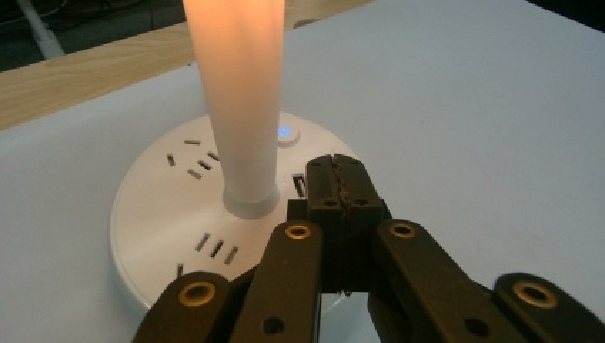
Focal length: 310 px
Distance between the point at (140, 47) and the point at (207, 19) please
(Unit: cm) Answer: roughly 26 centimeters
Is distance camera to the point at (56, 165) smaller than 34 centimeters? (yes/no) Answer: Yes
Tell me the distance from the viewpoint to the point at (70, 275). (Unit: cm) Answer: Somewhere near 14 centimeters.
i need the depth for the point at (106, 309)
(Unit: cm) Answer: Its depth is about 13 centimeters.
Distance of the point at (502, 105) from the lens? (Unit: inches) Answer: It's about 10 inches away.
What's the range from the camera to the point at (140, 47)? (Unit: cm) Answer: Looks like 28 centimeters.
